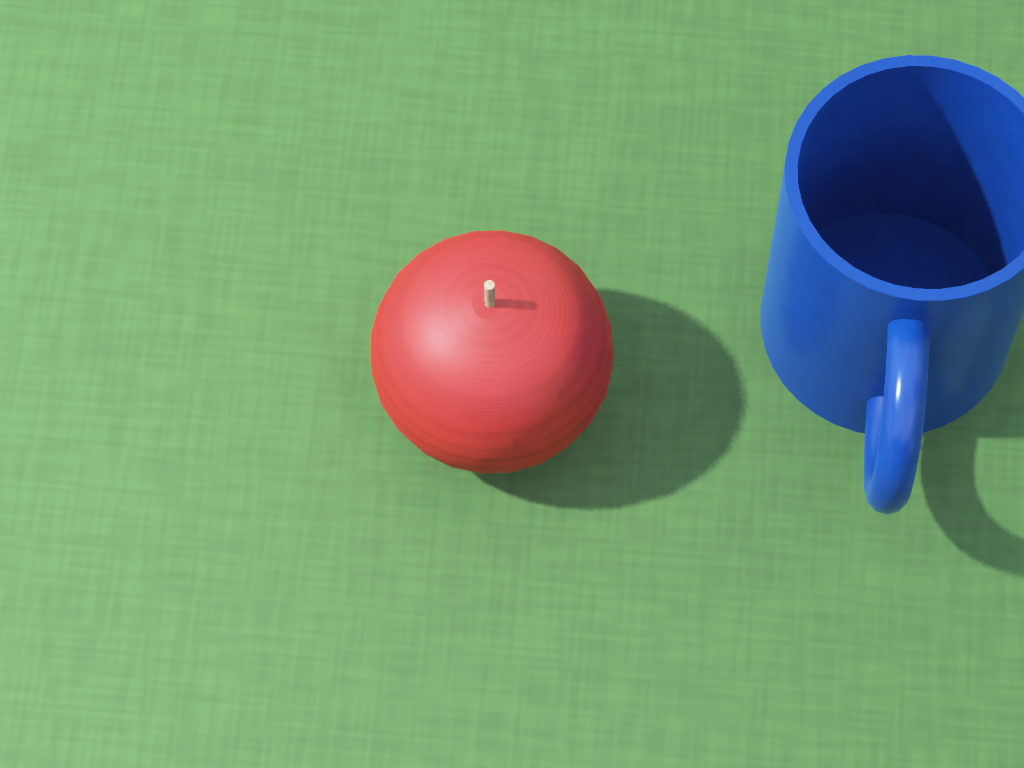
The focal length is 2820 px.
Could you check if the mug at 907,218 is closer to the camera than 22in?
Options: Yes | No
No
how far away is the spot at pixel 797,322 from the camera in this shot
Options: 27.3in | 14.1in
27.3in
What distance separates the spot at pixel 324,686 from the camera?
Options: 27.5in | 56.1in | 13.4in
27.5in
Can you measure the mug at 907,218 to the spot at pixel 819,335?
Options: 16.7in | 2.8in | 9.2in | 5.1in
2.8in
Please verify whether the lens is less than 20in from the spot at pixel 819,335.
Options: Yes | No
No
